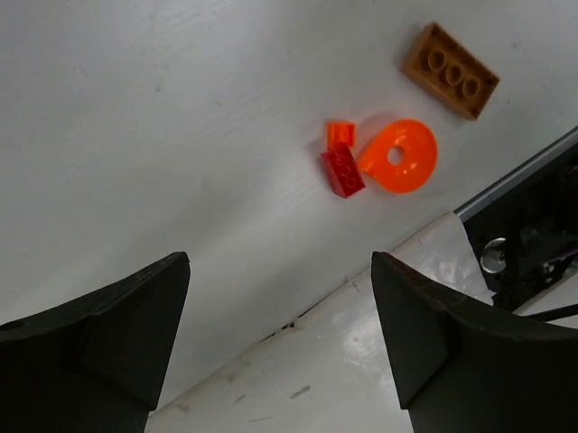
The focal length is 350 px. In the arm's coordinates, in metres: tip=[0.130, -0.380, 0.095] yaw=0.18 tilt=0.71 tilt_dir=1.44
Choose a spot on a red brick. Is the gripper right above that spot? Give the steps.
Red brick: at (342, 172)
Where the gripper would land: (250, 219)
Error right in the image ≈ 0.057 m
Error up in the image ≈ 0.029 m
Image right, in the arm's axes = (cos(yaw), sin(yaw)) = (cos(0.18), sin(0.18)) = (0.984, 0.179)
Image up, in the arm's axes = (-sin(yaw), cos(yaw)) = (-0.179, 0.984)
Move = error right * image right + error up * image up = 0.057 * (0.984, 0.179) + 0.029 * (-0.179, 0.984) = (0.051, 0.039) m
Target = tip + move = (0.130, -0.380) + (0.051, 0.039) = (0.181, -0.341) m
Length of the move = sqrt(0.051^2 + 0.039^2) = 0.064 m
Lined up (within 0.02 m)? 0.064 >= 0.02, so no
